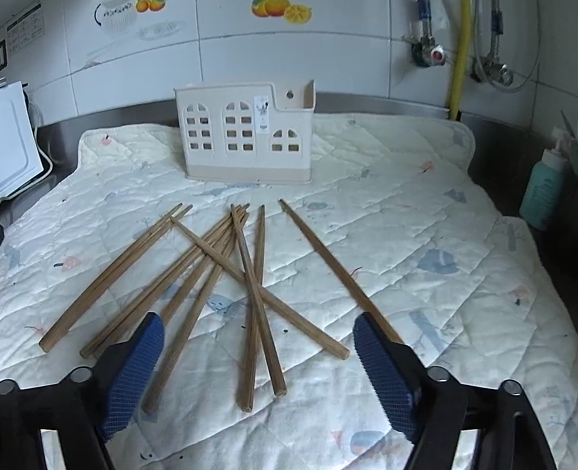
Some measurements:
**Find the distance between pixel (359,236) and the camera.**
Maybe 30.0 centimetres.

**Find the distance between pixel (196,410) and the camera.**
Maybe 14.7 centimetres.

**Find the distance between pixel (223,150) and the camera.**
Maybe 38.7 centimetres.

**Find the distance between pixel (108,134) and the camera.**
Maybe 48.6 centimetres.

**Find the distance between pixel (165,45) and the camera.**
Maybe 41.8 centimetres.

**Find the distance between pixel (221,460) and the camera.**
Maybe 12.1 centimetres.

